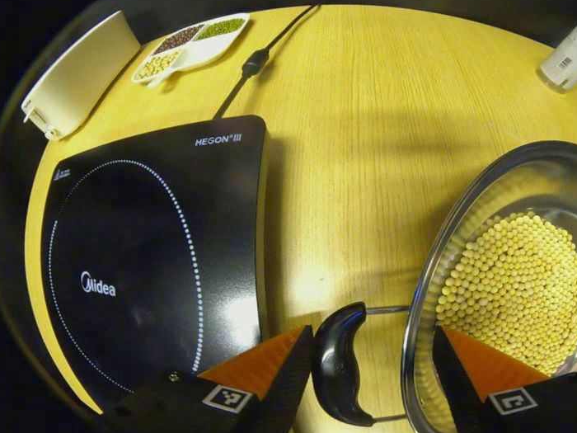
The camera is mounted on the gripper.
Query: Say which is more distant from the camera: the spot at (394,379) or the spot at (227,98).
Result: The spot at (227,98)
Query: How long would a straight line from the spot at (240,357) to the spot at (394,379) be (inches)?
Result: Around 5.1 inches
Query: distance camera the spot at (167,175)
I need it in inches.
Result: Around 6.6 inches
